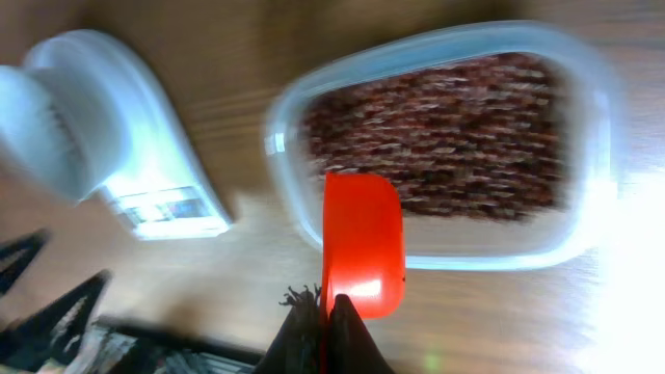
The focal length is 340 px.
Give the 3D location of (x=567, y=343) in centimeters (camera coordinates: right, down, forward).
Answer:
(19.1, 12.6, 26.7)

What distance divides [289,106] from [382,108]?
2.08 inches

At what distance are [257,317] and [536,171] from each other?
0.385 meters

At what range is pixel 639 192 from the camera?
19.8 centimetres

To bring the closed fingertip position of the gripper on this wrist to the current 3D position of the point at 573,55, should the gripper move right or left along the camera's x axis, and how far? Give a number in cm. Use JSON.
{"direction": "right", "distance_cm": 9.0}

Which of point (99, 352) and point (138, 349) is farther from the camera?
point (99, 352)

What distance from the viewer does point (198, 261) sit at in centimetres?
43.8

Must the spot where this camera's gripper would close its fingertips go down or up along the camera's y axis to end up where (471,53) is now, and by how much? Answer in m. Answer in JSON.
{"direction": "up", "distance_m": 0.088}

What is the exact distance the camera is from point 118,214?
468mm

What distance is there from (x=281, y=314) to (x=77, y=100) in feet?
1.011

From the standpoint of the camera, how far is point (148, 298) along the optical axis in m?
0.565

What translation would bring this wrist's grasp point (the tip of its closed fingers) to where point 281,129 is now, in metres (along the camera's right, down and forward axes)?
(-0.027, -0.067, 0.096)

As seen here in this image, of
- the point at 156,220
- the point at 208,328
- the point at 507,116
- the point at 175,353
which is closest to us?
the point at 507,116

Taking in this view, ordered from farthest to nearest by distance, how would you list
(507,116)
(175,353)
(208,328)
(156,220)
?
(175,353)
(208,328)
(156,220)
(507,116)

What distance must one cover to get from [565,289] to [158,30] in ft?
1.265

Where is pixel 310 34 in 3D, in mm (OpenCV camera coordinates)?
(-13, -106, 234)

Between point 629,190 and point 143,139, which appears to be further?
point 143,139

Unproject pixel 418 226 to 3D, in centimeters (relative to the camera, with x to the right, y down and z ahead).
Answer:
(5.8, 2.7, 22.2)

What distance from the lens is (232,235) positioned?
1.249 feet

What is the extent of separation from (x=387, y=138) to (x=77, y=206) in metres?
0.524

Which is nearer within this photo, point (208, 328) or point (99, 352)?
point (208, 328)

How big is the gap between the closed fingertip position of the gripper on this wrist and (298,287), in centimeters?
29.4

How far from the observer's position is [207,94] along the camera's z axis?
298mm

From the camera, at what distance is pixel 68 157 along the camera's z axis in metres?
0.329

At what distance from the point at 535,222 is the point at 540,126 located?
0.052 m

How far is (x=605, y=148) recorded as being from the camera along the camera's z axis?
0.130 meters

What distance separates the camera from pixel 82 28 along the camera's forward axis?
0.324m
